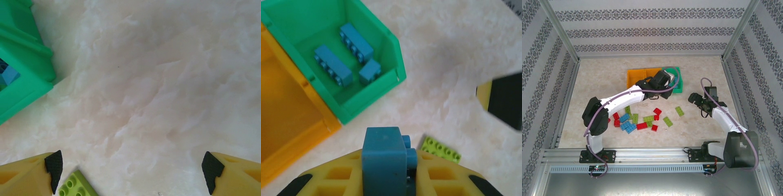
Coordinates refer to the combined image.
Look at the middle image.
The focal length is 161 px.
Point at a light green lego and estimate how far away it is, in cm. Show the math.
Location: (441, 149)
Edges: (422, 141), (461, 156)
Apparent size = sqrt((461 - 422)^2 + (156 - 141)^2) = 42 px
Real size: about 6.4 cm
Distance = focal length * real size / apparent size = 161 * 6.4 / 42 = 24.5 cm
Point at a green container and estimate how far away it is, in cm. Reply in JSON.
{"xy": [392, 53], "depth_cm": 22.9}
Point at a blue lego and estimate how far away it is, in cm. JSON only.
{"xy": [383, 151], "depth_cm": 6.8}
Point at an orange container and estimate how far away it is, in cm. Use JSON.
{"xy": [285, 122], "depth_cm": 23.5}
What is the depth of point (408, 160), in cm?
7.2
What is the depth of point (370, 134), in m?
0.086
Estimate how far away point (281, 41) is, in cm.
18.7
